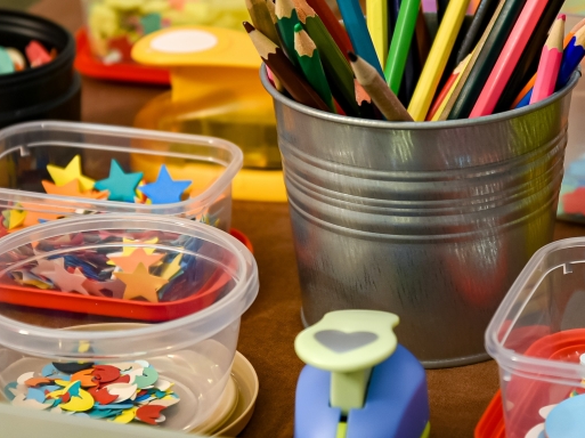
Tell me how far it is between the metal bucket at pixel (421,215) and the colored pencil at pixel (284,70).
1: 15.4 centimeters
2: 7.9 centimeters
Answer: 2
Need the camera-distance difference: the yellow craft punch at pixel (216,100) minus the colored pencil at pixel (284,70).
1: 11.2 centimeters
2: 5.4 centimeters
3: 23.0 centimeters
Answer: 3
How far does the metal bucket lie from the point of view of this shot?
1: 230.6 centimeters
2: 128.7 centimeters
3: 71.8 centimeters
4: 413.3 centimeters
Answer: 3
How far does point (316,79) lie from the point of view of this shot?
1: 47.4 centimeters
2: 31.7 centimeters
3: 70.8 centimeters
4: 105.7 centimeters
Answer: 3
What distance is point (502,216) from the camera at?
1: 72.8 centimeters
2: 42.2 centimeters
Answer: 1
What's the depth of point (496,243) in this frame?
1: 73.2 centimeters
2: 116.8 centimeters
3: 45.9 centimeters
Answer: 1
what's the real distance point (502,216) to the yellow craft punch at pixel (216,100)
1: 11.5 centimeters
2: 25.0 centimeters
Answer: 2
